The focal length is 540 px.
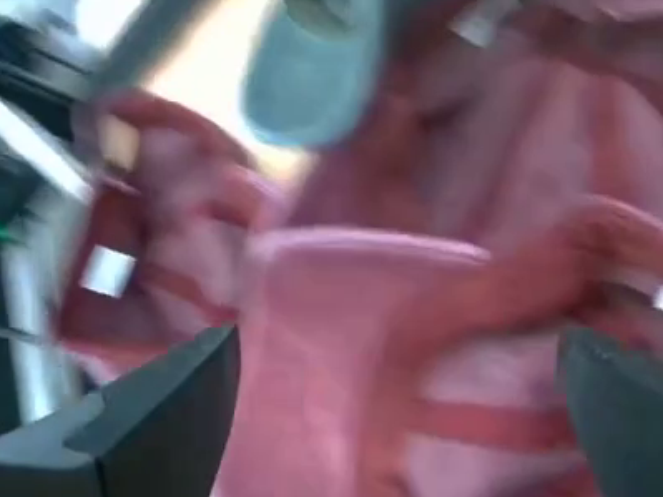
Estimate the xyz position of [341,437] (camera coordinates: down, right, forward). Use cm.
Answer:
(9.1, 0.5, 25.8)

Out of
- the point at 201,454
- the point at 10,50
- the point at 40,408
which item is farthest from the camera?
the point at 40,408

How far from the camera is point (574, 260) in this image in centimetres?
18.7

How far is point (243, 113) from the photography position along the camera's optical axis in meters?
0.290

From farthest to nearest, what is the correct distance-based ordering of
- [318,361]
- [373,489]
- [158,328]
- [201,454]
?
[158,328], [318,361], [373,489], [201,454]

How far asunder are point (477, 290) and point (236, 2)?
371 millimetres

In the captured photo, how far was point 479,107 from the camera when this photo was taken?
10.66 inches

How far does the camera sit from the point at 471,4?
0.885 feet

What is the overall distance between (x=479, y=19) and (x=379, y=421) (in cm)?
20.4

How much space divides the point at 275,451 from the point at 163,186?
245mm

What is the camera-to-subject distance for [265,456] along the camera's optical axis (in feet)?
0.869

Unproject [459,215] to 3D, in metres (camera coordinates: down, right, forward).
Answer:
(-0.016, 0.064, 0.267)

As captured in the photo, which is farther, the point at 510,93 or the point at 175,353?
the point at 510,93

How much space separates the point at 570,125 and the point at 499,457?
0.481ft

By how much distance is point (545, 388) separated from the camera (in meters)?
0.196

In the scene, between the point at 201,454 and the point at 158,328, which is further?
the point at 158,328

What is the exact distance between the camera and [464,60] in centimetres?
27.6

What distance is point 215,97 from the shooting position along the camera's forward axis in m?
0.459

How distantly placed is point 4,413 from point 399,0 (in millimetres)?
2690

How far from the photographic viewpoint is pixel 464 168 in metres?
0.271

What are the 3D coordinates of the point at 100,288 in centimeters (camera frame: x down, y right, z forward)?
(2.8, -16.2, 38.4)

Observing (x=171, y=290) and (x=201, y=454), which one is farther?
(x=171, y=290)

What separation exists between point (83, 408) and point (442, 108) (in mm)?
247
